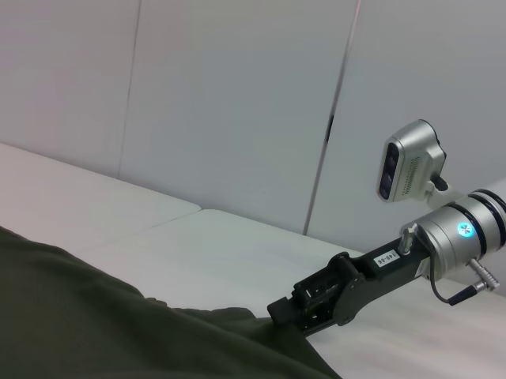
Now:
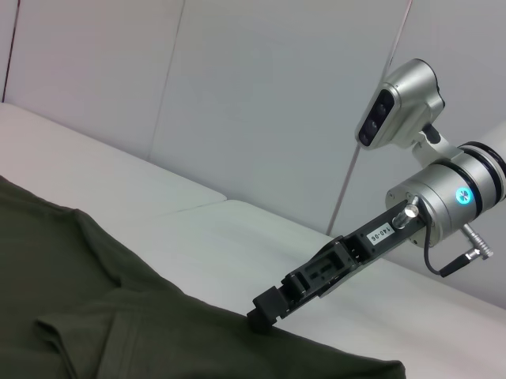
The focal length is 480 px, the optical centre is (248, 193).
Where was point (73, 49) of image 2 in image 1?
[31, 72]
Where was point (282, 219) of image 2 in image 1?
[258, 224]
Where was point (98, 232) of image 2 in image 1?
[68, 257]
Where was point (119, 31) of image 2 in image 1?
[77, 50]
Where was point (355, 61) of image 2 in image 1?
[314, 61]
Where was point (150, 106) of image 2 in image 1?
[115, 123]
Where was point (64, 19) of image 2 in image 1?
[19, 42]
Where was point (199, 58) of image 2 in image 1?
[160, 71]
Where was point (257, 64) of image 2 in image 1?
[218, 72]
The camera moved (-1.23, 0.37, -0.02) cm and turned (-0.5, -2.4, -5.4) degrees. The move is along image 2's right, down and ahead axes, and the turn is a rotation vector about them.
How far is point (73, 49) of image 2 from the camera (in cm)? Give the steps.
Same point in image 1: (31, 72)
Lens distortion: small
Without the rotation = (31, 72) rotated by (0.5, 2.4, 5.4) degrees = (67, 51)
Shift in x = 67 - 73 = -6 px, too small to triangulate
Depth ≈ 98.0 cm
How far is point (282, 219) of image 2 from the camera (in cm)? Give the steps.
Same point in image 1: (258, 224)
Lens distortion: small
Without the rotation = (258, 224) rotated by (0.5, 2.4, 5.4) degrees = (275, 222)
Shift in x = 275 - 282 = -7 px, too small to triangulate
Depth ≈ 80.8 cm
